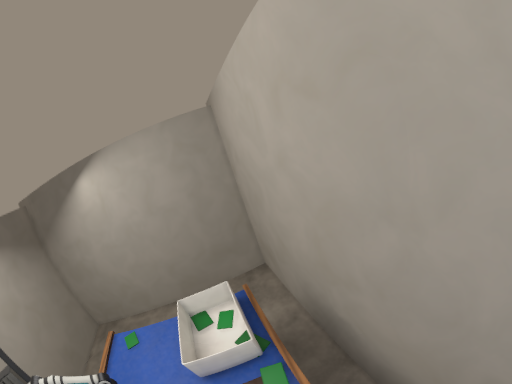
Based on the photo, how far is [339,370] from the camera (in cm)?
101.9

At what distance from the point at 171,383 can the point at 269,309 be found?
143.5 centimetres

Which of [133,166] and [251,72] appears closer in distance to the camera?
[251,72]

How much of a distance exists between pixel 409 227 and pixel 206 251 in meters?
2.398

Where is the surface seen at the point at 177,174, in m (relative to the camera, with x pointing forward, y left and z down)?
(2.184, 0.920, -0.205)

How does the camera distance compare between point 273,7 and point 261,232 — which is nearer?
point 273,7

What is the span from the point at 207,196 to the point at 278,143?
1.535m

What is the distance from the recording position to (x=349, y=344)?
105.2cm

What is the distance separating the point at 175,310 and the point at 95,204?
1.757 m

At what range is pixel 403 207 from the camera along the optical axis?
1.483 feet

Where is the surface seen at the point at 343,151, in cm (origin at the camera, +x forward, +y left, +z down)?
(61.4, -29.6, -13.7)

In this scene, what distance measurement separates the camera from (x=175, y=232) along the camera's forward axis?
2.285m

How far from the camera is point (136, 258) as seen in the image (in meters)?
2.145

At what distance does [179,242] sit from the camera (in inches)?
91.40

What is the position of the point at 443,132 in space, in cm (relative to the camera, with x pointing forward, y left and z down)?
(27.2, -40.1, -12.7)

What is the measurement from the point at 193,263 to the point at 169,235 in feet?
1.665

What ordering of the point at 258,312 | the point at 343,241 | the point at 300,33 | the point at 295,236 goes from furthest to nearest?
the point at 295,236 > the point at 258,312 > the point at 343,241 > the point at 300,33

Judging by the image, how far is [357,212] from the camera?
0.656 metres

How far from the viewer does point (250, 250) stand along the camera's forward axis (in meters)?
2.688

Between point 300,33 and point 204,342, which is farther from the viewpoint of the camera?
point 204,342

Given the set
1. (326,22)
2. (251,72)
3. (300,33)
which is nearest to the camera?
(326,22)

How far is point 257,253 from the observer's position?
2.736 metres

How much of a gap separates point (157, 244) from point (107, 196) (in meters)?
0.874
